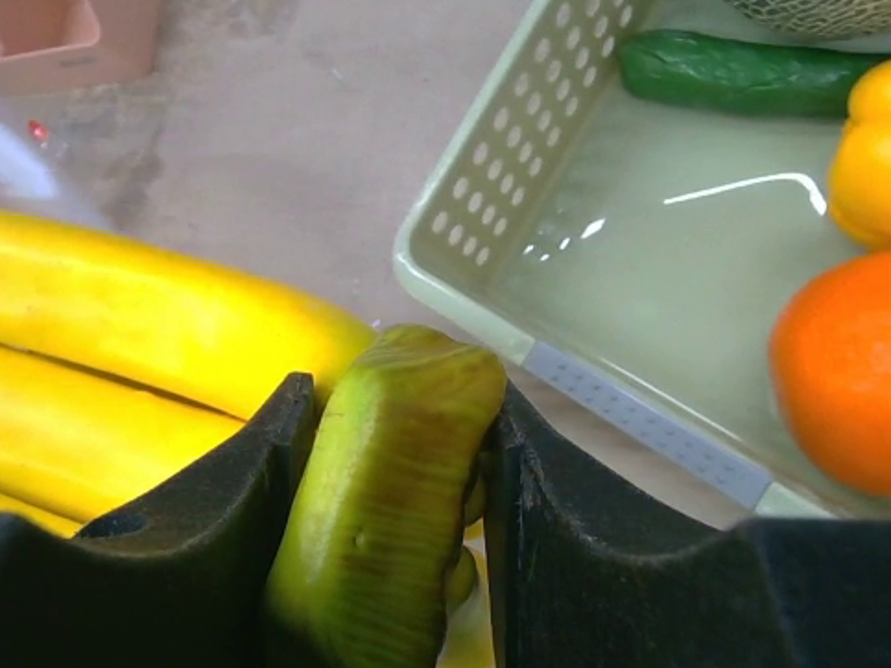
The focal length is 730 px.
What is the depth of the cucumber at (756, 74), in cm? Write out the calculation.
True size ≈ 2.7 cm
Edges: (753, 114), (760, 43)
Apparent size = √((760 − 753)² + (114 − 43)²) = 71 px
Distance = focal length × true size ÷ apparent size = 730 × 2.7 ÷ 71 = 27.8 cm
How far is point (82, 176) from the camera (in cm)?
45.3
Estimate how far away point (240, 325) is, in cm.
16.3
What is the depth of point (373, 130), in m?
0.374
